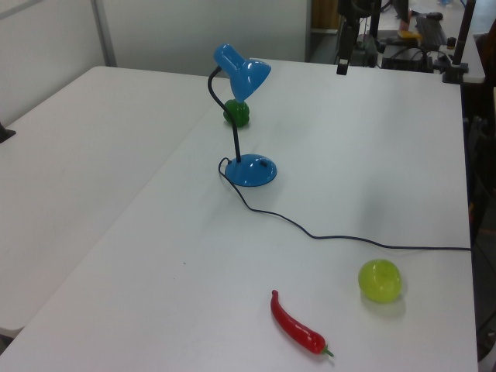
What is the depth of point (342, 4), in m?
0.95
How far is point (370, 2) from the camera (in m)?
0.94
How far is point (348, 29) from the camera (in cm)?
93.9
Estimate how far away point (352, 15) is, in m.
0.95
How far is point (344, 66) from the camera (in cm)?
99.1
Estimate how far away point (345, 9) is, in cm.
95.2
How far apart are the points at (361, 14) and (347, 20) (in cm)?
2.9
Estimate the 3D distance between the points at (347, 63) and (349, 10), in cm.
10.6
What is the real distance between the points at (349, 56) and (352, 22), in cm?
6.9
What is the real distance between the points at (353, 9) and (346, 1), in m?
0.02
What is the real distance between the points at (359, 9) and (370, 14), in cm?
3.0
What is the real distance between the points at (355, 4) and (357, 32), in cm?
6.1
